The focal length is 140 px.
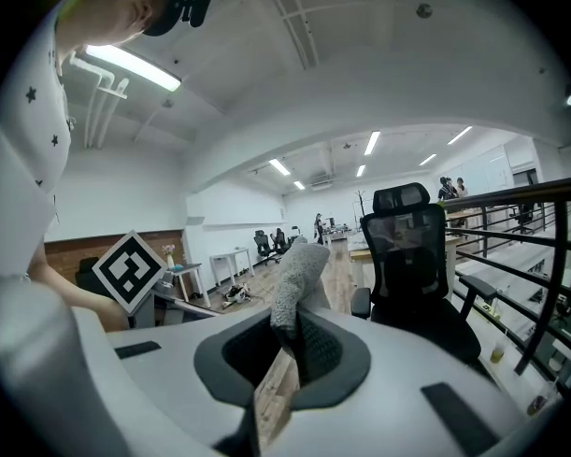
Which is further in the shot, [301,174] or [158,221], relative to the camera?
[301,174]

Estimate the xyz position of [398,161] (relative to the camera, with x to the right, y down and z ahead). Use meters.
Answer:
(4.232, -2.589, 4.172)

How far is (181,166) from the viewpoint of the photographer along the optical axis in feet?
8.150

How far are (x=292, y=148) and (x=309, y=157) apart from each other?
2.767 metres

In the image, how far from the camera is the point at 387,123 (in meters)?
1.366

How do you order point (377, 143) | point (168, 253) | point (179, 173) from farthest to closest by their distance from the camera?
1. point (377, 143)
2. point (179, 173)
3. point (168, 253)

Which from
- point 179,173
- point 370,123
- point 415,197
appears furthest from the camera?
point 179,173

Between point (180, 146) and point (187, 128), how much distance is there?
1.309 ft

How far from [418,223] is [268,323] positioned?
3.207 feet

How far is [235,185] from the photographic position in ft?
13.116

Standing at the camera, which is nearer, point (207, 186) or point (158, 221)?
point (158, 221)

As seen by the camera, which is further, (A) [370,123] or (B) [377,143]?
(B) [377,143]

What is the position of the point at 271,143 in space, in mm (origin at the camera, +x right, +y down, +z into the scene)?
(-202, -1199, 1824)

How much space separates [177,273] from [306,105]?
2.938 metres

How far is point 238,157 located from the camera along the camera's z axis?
2021 millimetres

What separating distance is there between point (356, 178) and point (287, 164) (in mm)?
2916

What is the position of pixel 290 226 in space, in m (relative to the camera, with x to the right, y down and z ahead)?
(0.203, -0.080, 6.086)

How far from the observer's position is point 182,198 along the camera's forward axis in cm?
242.9

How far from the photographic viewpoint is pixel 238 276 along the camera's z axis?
12.205 feet

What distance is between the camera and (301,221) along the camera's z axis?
596.3 cm

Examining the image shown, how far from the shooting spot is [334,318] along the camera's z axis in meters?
0.075

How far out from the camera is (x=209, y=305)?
2.005 meters

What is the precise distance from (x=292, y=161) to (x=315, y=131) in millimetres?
2967
